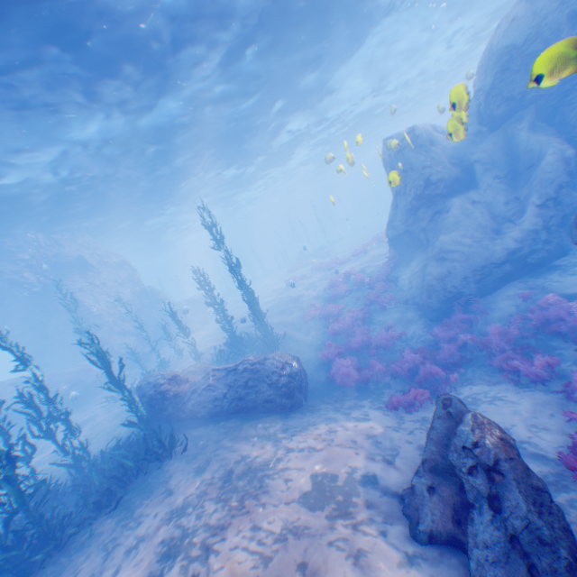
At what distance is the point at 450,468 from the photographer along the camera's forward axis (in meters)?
4.73

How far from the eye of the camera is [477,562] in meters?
3.48

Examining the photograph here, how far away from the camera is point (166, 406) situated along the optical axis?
1070 centimetres

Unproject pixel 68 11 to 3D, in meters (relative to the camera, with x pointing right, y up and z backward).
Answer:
(-6.30, 7.95, -8.27)

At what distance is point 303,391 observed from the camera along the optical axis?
1077 centimetres

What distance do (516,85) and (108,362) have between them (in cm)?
1809

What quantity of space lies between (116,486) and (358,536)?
7.36m

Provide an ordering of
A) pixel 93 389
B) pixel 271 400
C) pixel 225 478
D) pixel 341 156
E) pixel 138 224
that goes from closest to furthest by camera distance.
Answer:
pixel 225 478, pixel 271 400, pixel 93 389, pixel 138 224, pixel 341 156

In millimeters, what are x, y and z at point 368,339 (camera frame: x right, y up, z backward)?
(3673, -2345, -13281)

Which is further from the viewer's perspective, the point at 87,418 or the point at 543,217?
the point at 87,418

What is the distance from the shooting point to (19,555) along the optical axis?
21.0ft

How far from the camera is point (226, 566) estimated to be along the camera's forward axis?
415 centimetres

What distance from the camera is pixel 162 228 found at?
39.4 metres

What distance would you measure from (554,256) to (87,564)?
54.0ft

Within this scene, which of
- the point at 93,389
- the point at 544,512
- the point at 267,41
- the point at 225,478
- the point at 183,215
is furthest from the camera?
the point at 183,215

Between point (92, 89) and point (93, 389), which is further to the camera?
point (93, 389)

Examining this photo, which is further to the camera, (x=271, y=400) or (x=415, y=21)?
(x=415, y=21)

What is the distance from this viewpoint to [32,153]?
13289mm

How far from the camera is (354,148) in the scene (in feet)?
156

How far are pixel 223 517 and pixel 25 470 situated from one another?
44.4 ft

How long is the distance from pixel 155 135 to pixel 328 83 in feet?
40.9

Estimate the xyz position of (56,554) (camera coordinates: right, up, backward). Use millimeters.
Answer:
(-5403, -6180, -6715)

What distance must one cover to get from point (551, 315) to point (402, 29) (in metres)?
19.1
